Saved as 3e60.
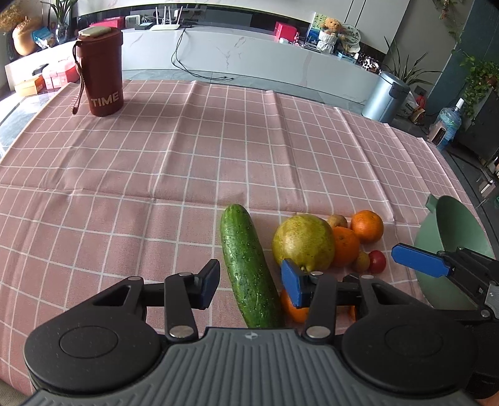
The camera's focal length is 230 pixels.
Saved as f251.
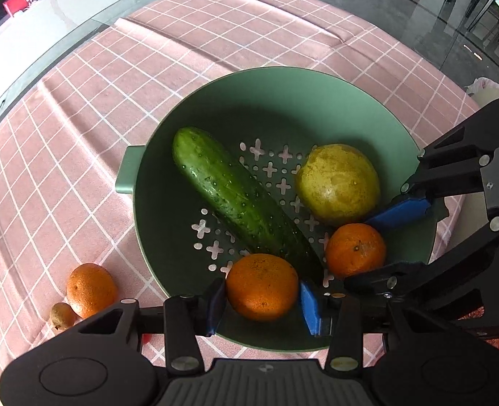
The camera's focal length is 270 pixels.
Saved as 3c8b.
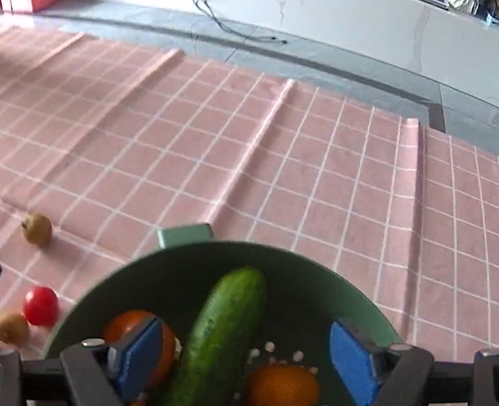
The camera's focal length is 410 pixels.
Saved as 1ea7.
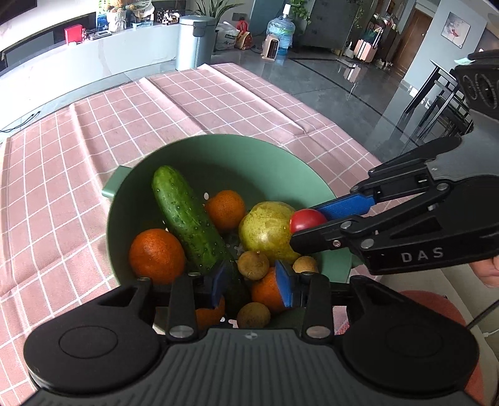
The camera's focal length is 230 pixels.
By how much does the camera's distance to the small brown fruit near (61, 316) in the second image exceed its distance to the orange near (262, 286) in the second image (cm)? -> About 4.3cm.
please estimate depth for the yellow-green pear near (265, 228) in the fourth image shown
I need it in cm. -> The depth is 20.3cm.
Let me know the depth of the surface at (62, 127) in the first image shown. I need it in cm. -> Around 30.8cm.
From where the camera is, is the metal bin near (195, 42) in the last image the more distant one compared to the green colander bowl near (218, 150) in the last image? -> Yes.
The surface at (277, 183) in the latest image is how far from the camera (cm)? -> Close to 25.3cm.
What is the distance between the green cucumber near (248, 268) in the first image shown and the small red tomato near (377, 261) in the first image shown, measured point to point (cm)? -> Roughly 16.5cm in a straight line.
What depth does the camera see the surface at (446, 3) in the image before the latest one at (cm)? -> Around 140.7cm.
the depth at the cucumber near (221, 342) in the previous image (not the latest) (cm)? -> It's 21.4cm away.
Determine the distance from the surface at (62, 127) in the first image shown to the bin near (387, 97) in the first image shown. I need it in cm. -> Roughly 172.9cm.
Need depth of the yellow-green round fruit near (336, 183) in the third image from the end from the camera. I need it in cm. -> Maybe 18.1cm.
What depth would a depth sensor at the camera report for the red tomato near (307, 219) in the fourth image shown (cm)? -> Estimated at 16.5cm.
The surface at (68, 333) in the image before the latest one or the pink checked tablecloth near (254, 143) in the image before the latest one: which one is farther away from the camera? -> I'd go with the pink checked tablecloth near (254, 143) in the image before the latest one.
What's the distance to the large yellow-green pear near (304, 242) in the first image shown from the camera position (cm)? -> Roughly 20.2cm.
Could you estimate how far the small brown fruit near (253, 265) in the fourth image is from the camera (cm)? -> 18.7cm or so.
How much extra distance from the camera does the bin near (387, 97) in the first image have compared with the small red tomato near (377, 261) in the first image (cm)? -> Something like 102.2cm.
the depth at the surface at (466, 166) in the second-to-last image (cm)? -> 46.8cm from the camera.
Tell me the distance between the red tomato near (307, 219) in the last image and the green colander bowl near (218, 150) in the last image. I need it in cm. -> Roughly 12.2cm.
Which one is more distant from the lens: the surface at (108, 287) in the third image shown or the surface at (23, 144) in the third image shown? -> I'd go with the surface at (23, 144) in the third image shown.
